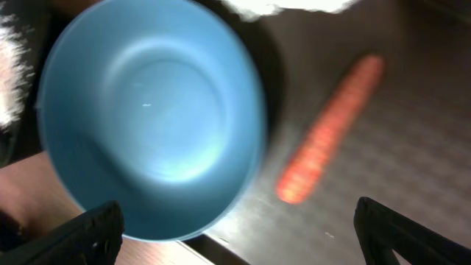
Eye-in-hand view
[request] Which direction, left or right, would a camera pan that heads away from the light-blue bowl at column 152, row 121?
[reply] right
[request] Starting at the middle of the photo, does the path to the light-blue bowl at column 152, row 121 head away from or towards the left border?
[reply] towards
